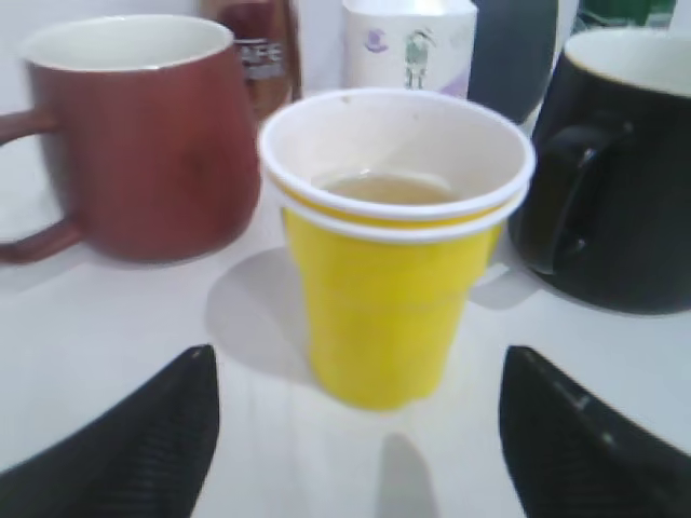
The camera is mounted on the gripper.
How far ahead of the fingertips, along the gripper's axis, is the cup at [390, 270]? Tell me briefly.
1.6 cm from the fingertips.

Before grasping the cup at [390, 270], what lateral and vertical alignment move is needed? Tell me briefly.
Just 0.8 cm right and 2.4 cm up.

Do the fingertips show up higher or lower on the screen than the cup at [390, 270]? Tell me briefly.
In the frame, the fingertips appear lower than the cup at [390, 270].

